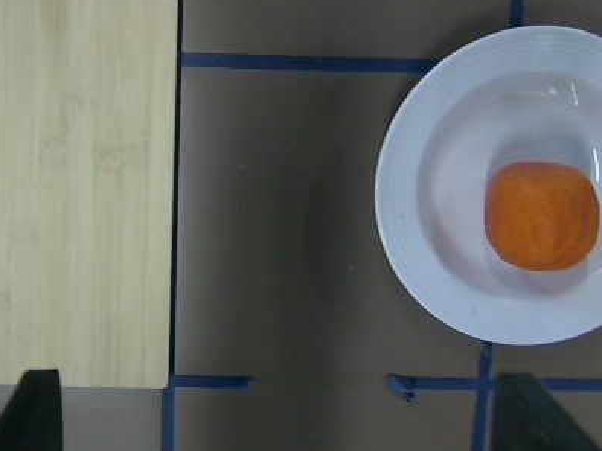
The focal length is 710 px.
Input: Tell me the along-axis distance from the gripper's tips to the orange.
Output: Around 29.8 centimetres to go.
Input: Is the white round plate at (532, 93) left or right of the robot hand?
Output: Pretty sure it's right.
Input: Estimate how much forward motion is left before the fingertips come level with the white round plate.
Output: Something like 34.5 centimetres.
Input: Does the orange lie left or right of the jaws?
Output: Hmm, right.
